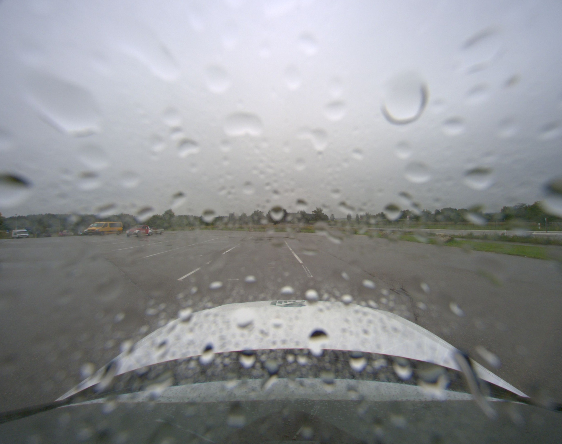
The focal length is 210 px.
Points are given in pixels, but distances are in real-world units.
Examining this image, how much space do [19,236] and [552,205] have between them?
113 metres

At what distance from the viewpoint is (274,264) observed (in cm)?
764

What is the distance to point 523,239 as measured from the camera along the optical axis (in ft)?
64.4

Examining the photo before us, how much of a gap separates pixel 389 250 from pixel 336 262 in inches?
173

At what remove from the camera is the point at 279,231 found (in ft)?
113

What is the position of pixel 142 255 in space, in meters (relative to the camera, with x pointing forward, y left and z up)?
(10.24, 6.93, -1.69)

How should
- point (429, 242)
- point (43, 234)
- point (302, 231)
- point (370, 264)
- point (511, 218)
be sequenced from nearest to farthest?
point (370, 264)
point (429, 242)
point (302, 231)
point (511, 218)
point (43, 234)

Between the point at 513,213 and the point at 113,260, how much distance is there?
334 ft

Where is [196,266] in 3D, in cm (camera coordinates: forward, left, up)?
(744, 311, -161)

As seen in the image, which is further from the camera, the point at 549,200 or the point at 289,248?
the point at 549,200

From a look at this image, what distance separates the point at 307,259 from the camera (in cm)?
870

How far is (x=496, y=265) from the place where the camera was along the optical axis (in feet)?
21.5

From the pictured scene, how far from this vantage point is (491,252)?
9012mm

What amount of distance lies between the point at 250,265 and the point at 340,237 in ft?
47.4

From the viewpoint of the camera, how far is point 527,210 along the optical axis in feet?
116

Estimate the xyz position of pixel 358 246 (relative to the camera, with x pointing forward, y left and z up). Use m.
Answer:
(12.20, -4.26, -1.49)

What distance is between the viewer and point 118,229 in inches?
1509

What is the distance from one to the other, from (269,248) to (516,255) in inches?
423

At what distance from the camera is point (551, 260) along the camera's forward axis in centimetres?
692

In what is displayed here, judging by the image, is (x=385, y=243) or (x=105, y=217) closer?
(x=385, y=243)

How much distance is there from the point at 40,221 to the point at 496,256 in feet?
384

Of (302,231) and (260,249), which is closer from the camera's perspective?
(260,249)

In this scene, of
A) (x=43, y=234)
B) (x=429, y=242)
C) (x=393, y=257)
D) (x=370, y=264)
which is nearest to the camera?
(x=370, y=264)
